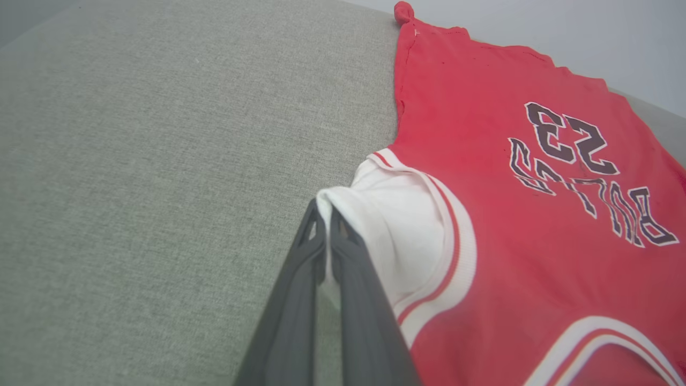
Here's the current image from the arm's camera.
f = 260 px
The range from the camera to the spot at pixel x=618, y=132 is 11.3 inches.
Comparing the spot at pixel x=469, y=122 and the spot at pixel x=91, y=228, the more distant object is the spot at pixel x=469, y=122.
The z-distance from the camera to the spot at pixel x=151, y=301 is 5.2 inches.
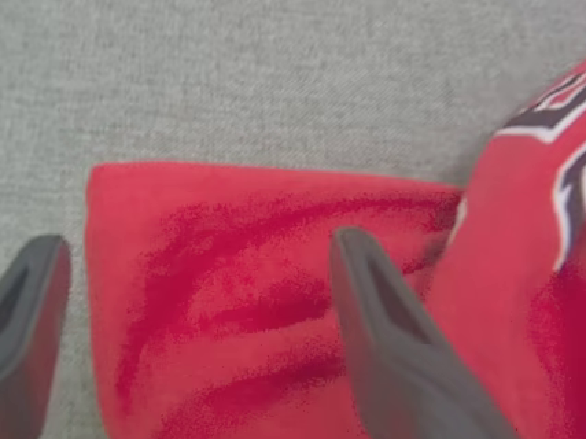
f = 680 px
The range from the camera to the spot at pixel x=323, y=387 is 5.2 inches.
Comparing the spot at pixel x=409, y=25 and the spot at pixel x=394, y=369, the more distant object is the spot at pixel x=409, y=25.
The z-distance from the camera to the spot at pixel x=537, y=87 is 7.7 inches.
